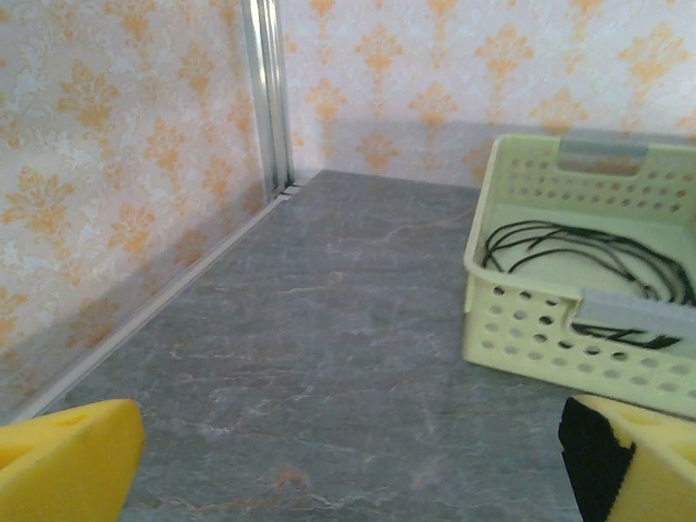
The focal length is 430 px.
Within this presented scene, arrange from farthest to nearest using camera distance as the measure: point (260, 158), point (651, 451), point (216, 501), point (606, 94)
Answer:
point (260, 158)
point (606, 94)
point (216, 501)
point (651, 451)

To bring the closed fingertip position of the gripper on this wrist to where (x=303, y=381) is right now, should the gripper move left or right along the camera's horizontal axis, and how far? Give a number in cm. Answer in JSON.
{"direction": "left", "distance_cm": 2.8}

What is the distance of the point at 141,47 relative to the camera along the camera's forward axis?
0.39m

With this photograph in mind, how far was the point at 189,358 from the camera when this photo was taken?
1.026ft

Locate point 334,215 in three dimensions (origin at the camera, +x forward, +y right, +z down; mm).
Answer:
(497, -10, -53)

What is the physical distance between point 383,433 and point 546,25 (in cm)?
43.7

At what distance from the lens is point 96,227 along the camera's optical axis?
0.38 meters

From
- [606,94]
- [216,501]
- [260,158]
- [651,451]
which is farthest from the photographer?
[260,158]

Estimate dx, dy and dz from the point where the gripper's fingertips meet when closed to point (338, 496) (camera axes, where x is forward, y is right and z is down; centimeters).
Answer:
(13.1, -0.3, 8.9)

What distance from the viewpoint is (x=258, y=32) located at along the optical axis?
52.3cm

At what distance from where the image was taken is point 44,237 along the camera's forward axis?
337 mm

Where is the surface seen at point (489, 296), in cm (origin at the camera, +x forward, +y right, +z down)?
(25.4, 8.8, 2.0)

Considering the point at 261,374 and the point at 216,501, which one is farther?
the point at 261,374

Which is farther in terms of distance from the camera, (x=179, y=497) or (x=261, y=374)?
(x=261, y=374)

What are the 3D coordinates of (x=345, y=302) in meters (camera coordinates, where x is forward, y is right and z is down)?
(0.362, 0.002, 0.034)

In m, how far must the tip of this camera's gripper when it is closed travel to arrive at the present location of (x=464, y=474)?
0.17

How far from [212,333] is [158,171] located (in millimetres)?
199

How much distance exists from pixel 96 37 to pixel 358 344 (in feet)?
1.07

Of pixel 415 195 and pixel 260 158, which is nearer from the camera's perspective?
pixel 415 195

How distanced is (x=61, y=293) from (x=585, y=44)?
55.4 centimetres

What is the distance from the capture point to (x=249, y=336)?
1.083 feet

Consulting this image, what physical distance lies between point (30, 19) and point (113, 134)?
0.10m

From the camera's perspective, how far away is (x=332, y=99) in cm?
56.6

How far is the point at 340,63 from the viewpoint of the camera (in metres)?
0.54

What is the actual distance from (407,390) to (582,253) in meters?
0.23

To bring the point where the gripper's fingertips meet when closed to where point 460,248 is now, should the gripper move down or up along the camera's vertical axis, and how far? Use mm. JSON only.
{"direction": "up", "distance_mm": 48}

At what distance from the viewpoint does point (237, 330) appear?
33.7cm
